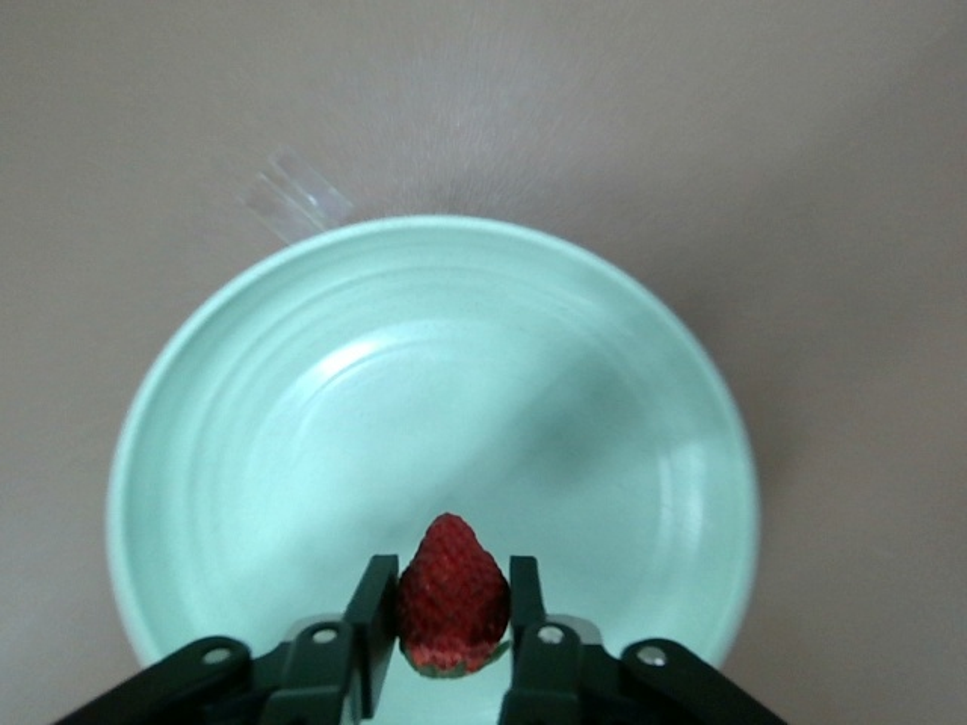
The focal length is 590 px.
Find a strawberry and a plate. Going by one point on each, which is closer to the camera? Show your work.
Strawberry: pixel (449, 592), depth ≈ 14.0 cm
Plate: pixel (227, 393), depth ≈ 17.9 cm
Comparison: 14.0 < 17.9
Answer: strawberry
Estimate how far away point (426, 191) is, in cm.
18.7
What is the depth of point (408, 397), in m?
0.193
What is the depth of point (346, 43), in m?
0.178
